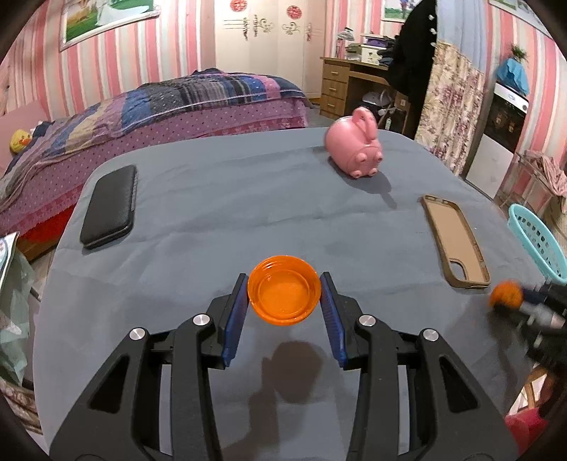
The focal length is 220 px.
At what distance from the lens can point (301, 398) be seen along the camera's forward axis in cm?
11.0

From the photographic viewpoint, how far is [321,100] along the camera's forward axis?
7.467 feet

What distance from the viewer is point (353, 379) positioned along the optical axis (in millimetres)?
118

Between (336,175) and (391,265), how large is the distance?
0.157 m

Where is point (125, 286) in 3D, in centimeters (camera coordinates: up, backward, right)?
(-5.6, -15.8, -14.6)

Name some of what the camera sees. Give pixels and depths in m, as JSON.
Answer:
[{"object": "round orange plastic lid", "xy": [283, 300], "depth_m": 0.109}, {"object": "blue-grey tablecloth", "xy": [230, 220], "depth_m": 0.225}, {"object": "black phone case", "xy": [110, 207], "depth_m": 0.215}]

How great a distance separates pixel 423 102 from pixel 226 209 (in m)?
1.769

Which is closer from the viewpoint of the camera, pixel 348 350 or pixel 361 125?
pixel 348 350

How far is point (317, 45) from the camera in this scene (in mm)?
2232

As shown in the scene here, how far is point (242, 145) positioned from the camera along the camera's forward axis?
34.9cm

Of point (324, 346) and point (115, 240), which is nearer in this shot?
point (324, 346)

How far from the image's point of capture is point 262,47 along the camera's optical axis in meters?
1.932

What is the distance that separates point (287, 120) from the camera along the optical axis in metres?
1.183

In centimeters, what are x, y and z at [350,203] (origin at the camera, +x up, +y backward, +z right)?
(2.7, -25.5, 8.1)

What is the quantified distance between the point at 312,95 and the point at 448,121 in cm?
229.0

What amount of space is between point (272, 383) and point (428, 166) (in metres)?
0.441

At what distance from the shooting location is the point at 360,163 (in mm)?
277

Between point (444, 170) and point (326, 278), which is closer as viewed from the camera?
point (326, 278)
